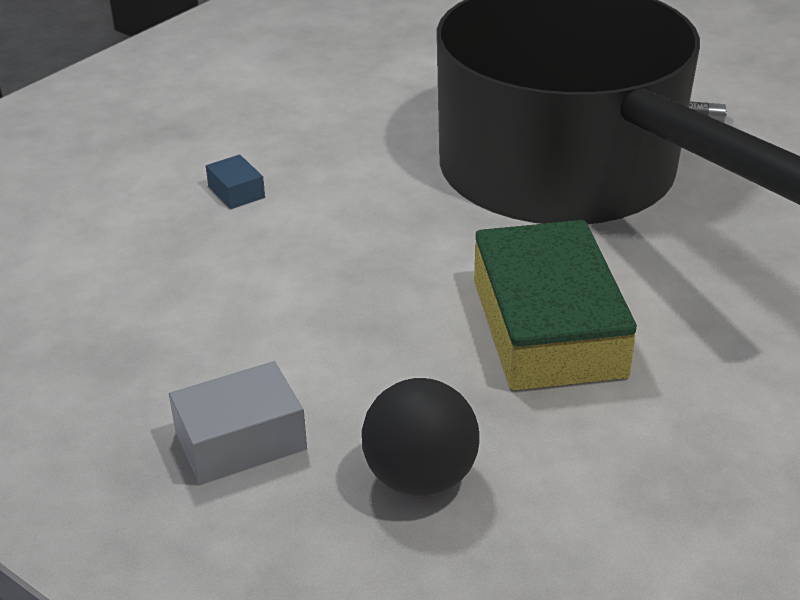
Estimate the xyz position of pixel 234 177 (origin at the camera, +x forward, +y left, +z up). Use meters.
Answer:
(0.775, 0.109, 0.081)

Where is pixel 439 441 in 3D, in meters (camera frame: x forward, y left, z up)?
(0.536, -0.018, -0.065)

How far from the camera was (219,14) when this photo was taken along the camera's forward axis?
1022 mm

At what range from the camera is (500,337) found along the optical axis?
2.102ft

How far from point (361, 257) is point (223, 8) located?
401 mm

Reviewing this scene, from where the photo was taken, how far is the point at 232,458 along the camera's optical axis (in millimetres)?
578

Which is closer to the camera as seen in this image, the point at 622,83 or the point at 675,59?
the point at 675,59

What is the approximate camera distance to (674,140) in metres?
0.66

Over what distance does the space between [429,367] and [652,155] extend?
0.21m

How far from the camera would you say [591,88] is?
0.87m

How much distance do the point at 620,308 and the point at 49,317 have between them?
329 millimetres

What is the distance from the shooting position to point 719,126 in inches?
24.95

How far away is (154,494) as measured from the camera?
1.885 ft

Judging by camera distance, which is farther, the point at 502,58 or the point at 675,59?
the point at 502,58

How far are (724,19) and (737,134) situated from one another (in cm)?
42.0

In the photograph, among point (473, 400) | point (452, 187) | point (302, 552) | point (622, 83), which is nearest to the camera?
point (302, 552)

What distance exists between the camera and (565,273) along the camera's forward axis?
0.65 metres

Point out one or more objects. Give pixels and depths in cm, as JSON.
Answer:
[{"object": "pot", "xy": [580, 133], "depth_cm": 71.2}]
